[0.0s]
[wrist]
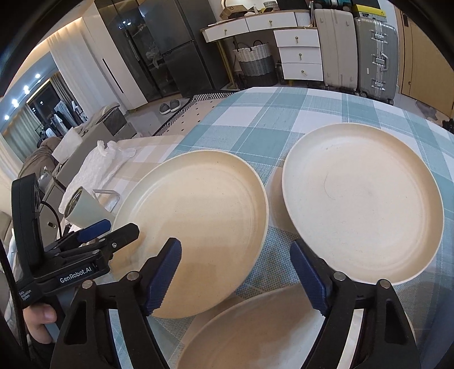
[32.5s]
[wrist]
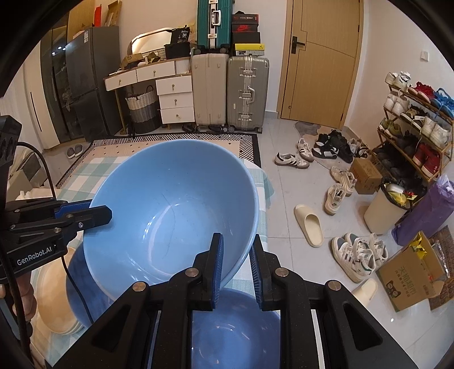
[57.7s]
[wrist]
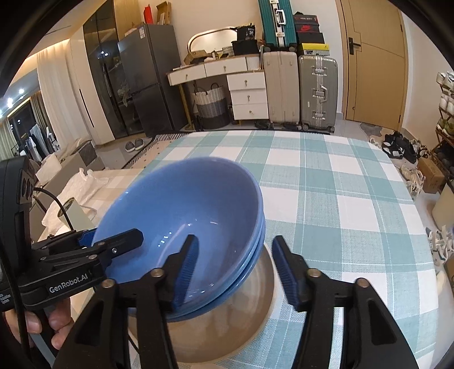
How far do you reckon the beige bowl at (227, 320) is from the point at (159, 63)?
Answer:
2474 millimeters
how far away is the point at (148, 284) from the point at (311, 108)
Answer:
1951 millimeters
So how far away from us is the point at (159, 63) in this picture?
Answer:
1552 millimeters
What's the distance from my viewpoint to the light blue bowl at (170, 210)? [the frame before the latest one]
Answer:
224 millimeters
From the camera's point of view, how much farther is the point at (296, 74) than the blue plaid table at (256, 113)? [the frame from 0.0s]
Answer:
1001 millimeters
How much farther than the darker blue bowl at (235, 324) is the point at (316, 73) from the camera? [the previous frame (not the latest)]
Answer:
1458 millimeters
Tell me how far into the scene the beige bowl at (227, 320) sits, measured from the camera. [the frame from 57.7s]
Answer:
176 millimeters
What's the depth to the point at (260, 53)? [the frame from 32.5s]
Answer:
1319 millimeters
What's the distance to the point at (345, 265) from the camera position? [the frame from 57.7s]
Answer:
220 millimeters
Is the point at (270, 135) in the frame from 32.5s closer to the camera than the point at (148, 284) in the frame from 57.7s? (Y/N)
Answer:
N
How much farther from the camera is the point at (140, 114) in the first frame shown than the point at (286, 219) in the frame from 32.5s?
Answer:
1418 millimeters
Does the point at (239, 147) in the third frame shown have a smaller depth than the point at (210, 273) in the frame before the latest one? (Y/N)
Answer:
N
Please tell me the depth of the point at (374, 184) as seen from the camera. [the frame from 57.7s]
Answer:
331 millimeters
